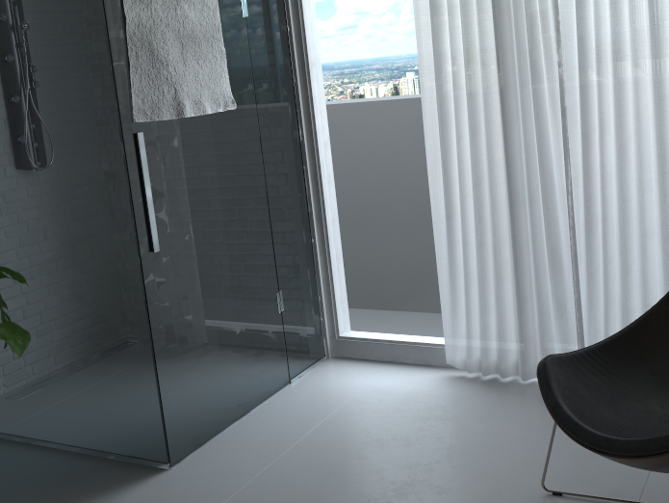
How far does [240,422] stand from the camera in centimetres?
364

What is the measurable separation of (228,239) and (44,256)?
727 millimetres

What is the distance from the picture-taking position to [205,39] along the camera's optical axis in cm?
338

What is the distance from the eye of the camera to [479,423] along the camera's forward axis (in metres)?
3.37

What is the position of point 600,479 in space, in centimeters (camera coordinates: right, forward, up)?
(88, 286, -75)

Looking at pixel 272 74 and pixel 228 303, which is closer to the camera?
pixel 228 303

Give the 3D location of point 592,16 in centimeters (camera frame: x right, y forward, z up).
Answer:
(100, 323, 91)

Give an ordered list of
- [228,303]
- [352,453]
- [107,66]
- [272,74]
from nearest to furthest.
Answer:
[107,66] < [352,453] < [228,303] < [272,74]

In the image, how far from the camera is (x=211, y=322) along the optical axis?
3.48m

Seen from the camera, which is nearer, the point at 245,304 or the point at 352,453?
the point at 352,453

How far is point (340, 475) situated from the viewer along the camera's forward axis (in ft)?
10.1

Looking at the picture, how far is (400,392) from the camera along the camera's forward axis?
3.76 m

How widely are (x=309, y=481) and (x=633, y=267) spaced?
151cm

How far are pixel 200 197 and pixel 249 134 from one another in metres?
0.44

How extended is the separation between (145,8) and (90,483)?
1.77 metres

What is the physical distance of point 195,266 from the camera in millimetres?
3385

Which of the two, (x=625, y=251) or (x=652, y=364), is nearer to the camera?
(x=652, y=364)

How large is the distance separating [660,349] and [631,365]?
11 centimetres

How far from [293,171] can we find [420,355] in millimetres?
1048

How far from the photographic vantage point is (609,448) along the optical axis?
7.50ft

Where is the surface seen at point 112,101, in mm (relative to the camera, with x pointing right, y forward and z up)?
(-790, 2998, 532)

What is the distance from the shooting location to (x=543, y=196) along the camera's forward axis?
3427mm

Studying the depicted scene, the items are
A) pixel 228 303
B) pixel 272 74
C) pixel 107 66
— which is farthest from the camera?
pixel 272 74
